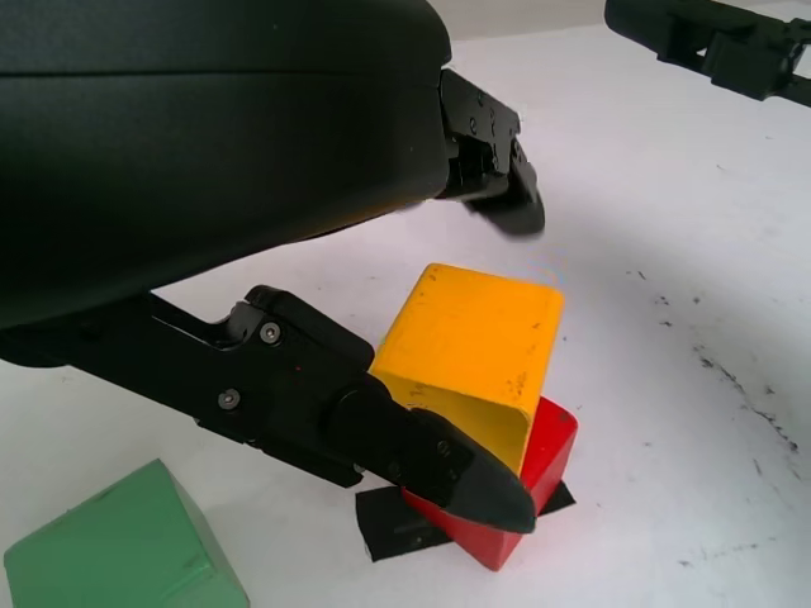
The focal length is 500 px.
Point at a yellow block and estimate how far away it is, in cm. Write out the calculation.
Location: (465, 351)
Endpoints: (386, 340), (541, 382)
Size in the image = √((541 - 386)² + (382 - 340)²) = 161 px
Real size ≈ 4.3 cm
Depth = focal length · real size / size in the image = 500 · 4.3 / 161 = 13.4 cm
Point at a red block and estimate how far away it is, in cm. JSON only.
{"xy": [553, 433], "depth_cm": 16.8}
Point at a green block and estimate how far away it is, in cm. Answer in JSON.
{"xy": [136, 547], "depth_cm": 14.1}
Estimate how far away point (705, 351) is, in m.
0.234
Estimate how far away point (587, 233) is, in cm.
28.8
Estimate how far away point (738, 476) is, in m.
0.195
